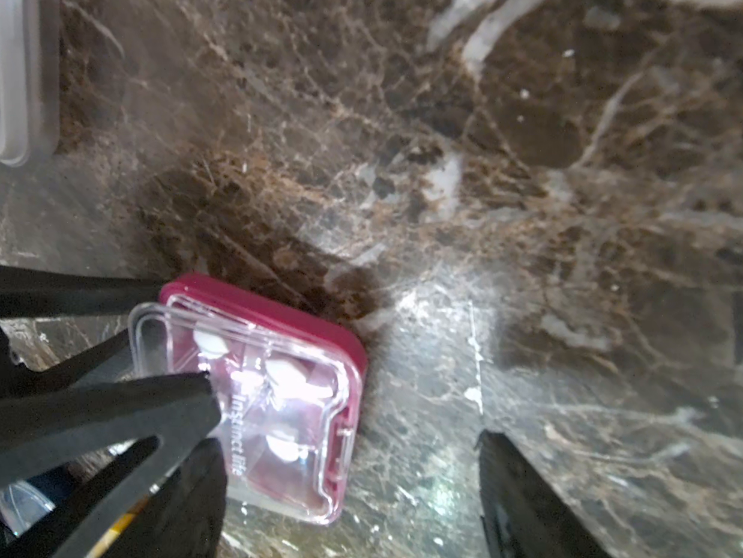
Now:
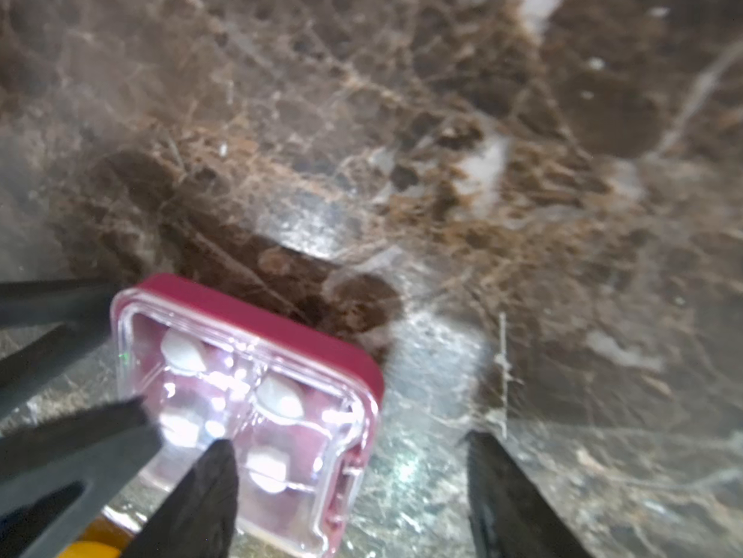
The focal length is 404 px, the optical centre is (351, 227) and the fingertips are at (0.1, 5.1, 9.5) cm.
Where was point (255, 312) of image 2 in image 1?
[267, 303]
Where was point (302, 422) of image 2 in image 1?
[305, 396]
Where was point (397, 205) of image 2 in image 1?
[379, 210]
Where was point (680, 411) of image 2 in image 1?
[628, 388]
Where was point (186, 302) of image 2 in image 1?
[210, 295]
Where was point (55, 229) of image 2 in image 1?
[116, 234]
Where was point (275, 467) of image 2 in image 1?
[286, 440]
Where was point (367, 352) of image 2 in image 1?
[359, 335]
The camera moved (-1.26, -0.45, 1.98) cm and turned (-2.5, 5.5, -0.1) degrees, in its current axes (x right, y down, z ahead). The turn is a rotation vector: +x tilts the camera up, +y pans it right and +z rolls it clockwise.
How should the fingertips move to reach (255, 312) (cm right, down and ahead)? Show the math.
In image 1: (267, 303)
Lens distortion: small
Without the rotation = (267, 303) rotated by (2.5, -5.5, 0.1) degrees = (226, 286)
Disparity in x = 226 - 255 = -29 px
Pixels from centre = 226 - 351 = -125 px
Depth = (focal length * move right - pixels from centre * move ahead) / disparity = (404 * (-1.26) - (-125) * 1.98) / (-29) = (-509.04 - (-247.5)) / (-29) = -261.54 / (-29) = 9.0 cm
Right of the camera = (x - centre x) * depth / focal length = (255 - 351) * 9.0 / 404 = -2.1 cm
Down from the camera = (y - centre y) * depth / focal length = (312 - 227) * 9.0 / 404 = 1.9 cm
From the fingertips = (right, down, depth) - fingertips = (-2.1, 1.9, 9.0) - (0.1, 5.1, 9.5) = (-2.2, -3.2, -0.5) cm
Is that point where the fingertips would close? no
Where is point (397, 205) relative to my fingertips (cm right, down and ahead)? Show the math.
In image 1: (379, 210)
Lens distortion: small
Without the rotation = (379, 210) rotated by (2.5, -5.5, 0.1) degrees = (340, 192)
Disparity in x = 340 - 397 = -57 px
Pixels from centre = 340 - 351 = -11 px
Depth = (focal length * move right - pixels from centre * move ahead) / disparity = (404 * (-1.26) - (-11) * 1.98) / (-57) = (-509.04 - (-21.78)) / (-57) = -487.26 / (-57) = 8.5 cm
Right of the camera = (x - centre x) * depth / focal length = (397 - 351) * 8.5 / 404 = 1.0 cm
Down from the camera = (y - centre y) * depth / focal length = (205 - 227) * 8.5 / 404 = -0.5 cm
From the fingertips = (right, down, depth) - fingertips = (1.0, -0.5, 8.5) - (0.1, 5.1, 9.5) = (0.9, -5.6, -1.0) cm
Is that point where the fingertips would close? no
